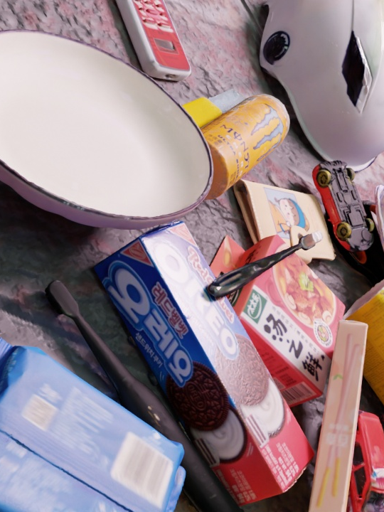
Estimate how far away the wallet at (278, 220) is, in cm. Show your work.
Opposite edges: (234, 185), (334, 259)
True size ≈ 12.5 cm
Size in the image = √((334 - 234)² + (259 - 185)²) = 124 px
Focal length ≈ 650 px
Distance from the camera = focal length · true size / size in the image = 650 · 12.5 / 124 = 65.5 cm
